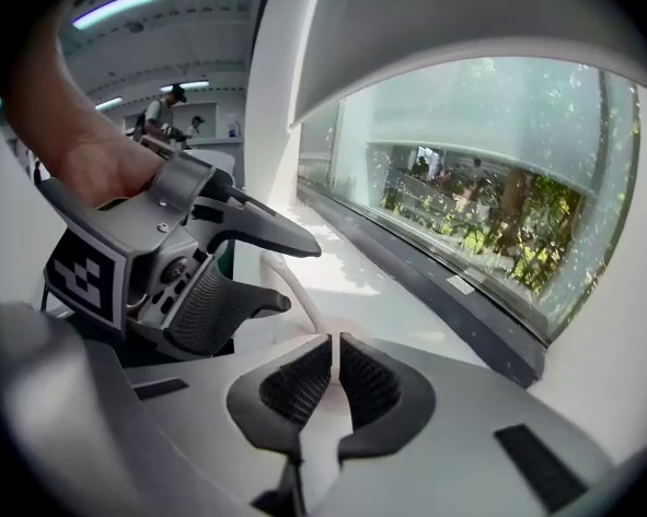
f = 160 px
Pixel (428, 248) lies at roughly 32.3 centimeters from the camera.
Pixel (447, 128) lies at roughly 33.2 centimeters from the camera.
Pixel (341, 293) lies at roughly 26.3 centimeters from the camera.
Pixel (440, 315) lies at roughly 21.7 centimeters from the camera.
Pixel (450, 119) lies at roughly 31.1 centimeters from the camera.
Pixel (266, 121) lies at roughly 49.7 centimeters from the camera.
